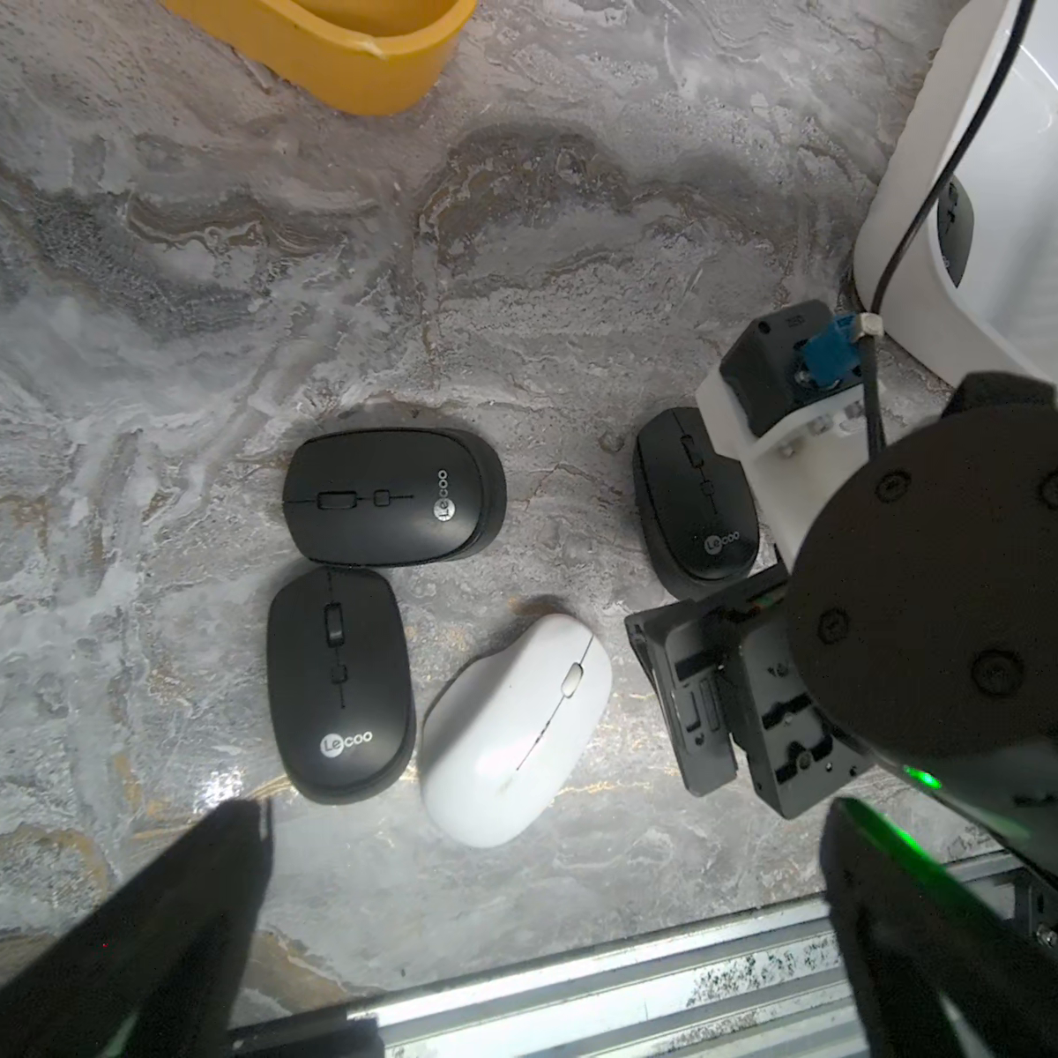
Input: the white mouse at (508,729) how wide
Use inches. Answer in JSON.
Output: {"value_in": 2.7}
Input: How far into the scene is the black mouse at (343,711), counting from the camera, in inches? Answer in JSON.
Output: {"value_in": 9.7}
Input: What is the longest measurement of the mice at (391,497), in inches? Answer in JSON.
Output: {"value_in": 3.8}
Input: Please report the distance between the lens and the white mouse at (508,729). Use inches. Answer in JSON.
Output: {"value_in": 10.5}
